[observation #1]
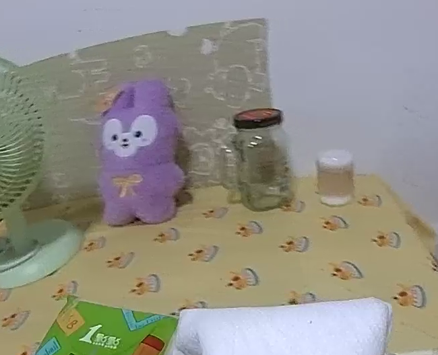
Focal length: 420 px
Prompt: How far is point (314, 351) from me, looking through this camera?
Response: approx. 9.8 cm

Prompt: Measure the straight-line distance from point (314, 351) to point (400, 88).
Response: approx. 64.1 cm

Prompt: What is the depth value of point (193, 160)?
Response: approx. 71.5 cm

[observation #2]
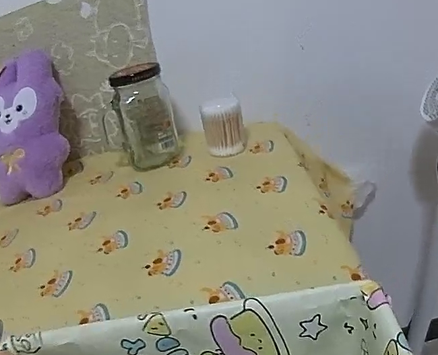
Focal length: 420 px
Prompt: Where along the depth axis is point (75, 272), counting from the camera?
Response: approx. 39.6 cm

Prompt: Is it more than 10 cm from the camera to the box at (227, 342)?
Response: yes

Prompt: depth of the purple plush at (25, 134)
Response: approx. 55.3 cm

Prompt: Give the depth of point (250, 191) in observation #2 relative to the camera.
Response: approx. 47.2 cm

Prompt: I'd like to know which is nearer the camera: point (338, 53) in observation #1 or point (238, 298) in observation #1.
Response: point (238, 298) in observation #1

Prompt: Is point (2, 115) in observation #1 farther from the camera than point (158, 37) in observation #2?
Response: no

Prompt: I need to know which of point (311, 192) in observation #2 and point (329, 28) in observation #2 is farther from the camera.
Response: point (329, 28) in observation #2

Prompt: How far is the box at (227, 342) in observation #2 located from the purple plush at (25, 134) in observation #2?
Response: approx. 49.1 cm

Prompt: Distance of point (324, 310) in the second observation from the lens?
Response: approx. 17.5 cm

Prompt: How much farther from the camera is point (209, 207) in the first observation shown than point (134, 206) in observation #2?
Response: 16.1 cm

